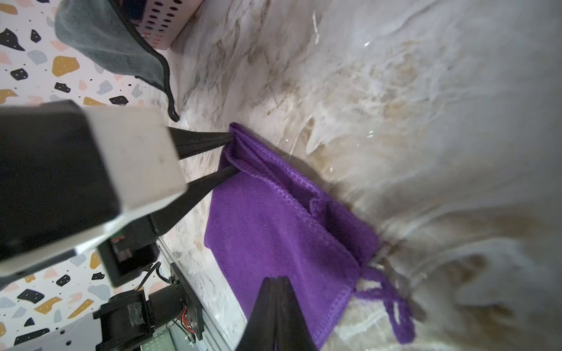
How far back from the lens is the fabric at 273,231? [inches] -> About 6.0 in from the camera.
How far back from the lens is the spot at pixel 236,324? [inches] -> About 9.8 in from the camera.
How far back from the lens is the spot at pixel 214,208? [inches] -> About 8.5 in from the camera.
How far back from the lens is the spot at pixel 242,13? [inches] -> About 6.4 in from the camera.
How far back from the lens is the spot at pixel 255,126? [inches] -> About 6.6 in from the camera.
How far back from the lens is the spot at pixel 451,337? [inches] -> About 3.2 in from the camera.
